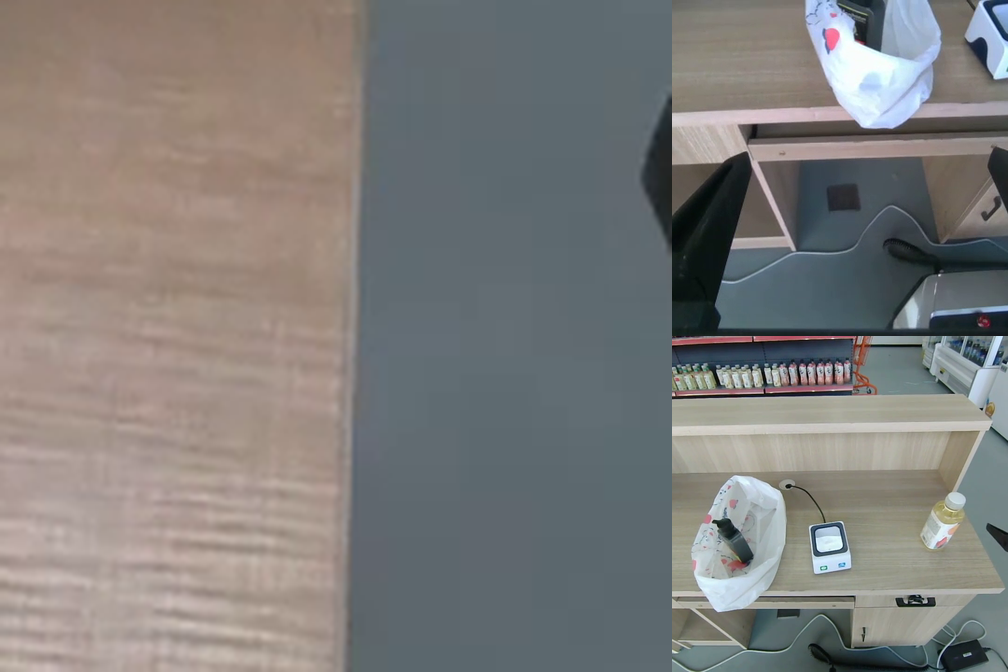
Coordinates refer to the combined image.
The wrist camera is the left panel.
Input: What's the distance to the wooden counter at <6, 548> from the camera position in cm?
Output: 28.1 centimeters.
Input: Let me know the depth of the spot at pixel <119, 295>. Use cm.
Output: 30.8 centimeters.
Input: How far back from the lens is the spot at pixel <471, 394> in cm?
Output: 116.8 centimeters.
Input: camera to the spot at pixel <530, 651> distance pls
Use cm.
Output: 108.6 centimeters.
Input: Give me the depth of the spot at pixel <421, 597>. Use cm.
Output: 109.0 centimeters.
Input: how far is the spot at pixel <530, 651> from the wooden counter at <6, 548> in real life
Use cm.
Output: 84.3 centimeters.
Input: Report the point-to-point distance between the spot at pixel <471, 394> and the spot at pixel <656, 629>. Use cm.
Output: 19.9 centimeters.
